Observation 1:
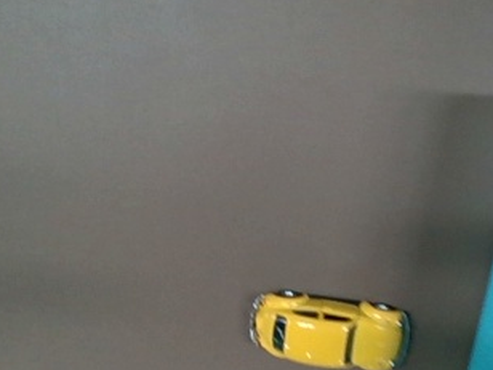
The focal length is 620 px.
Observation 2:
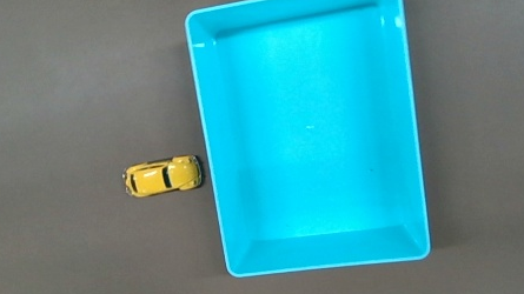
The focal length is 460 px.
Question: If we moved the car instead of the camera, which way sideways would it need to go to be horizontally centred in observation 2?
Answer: right

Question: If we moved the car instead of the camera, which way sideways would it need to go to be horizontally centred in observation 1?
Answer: left

